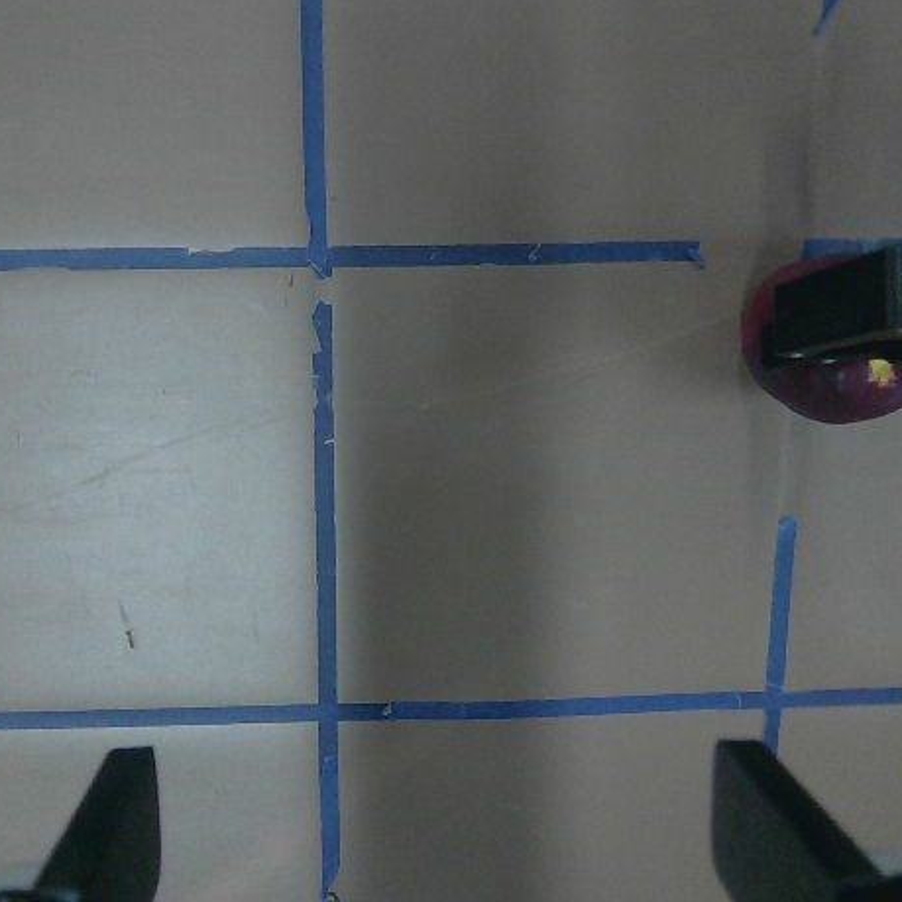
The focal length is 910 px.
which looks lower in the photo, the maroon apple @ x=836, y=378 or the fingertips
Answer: the fingertips
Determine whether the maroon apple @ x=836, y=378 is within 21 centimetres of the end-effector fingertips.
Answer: no
